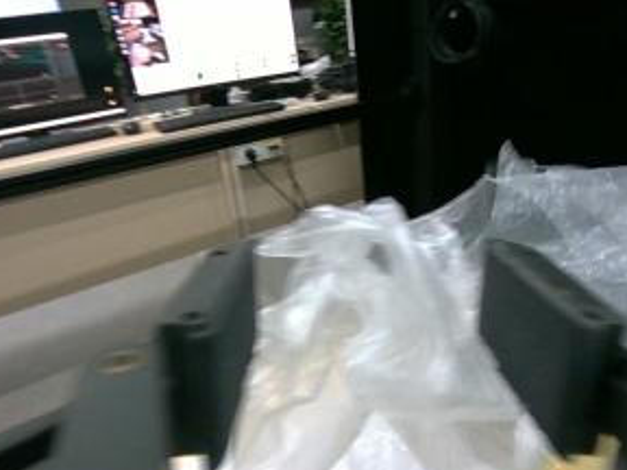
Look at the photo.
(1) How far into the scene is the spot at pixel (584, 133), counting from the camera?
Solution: 1.040 metres
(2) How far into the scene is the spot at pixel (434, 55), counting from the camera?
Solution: 1.205 metres
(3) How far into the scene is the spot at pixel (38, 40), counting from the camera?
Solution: 1.565 metres
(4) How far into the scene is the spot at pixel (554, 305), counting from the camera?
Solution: 0.080 metres
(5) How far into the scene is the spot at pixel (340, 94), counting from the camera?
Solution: 1.826 metres
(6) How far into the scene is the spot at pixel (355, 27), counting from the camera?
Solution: 1.225 metres
